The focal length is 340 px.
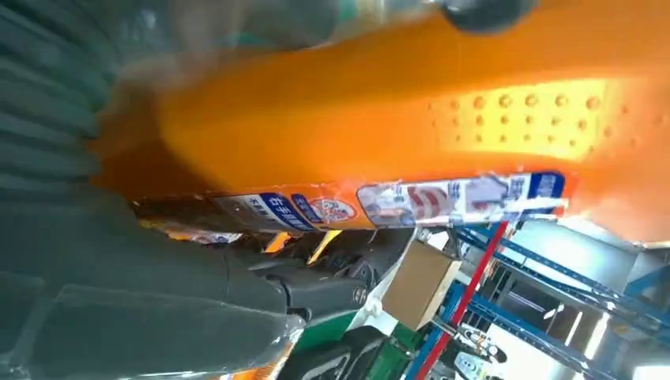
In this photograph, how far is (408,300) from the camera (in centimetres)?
94.5

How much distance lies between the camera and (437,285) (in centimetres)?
92.2

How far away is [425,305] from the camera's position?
3.036 feet

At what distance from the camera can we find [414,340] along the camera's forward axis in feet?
8.10

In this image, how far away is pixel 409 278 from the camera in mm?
953

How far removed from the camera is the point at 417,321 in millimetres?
927
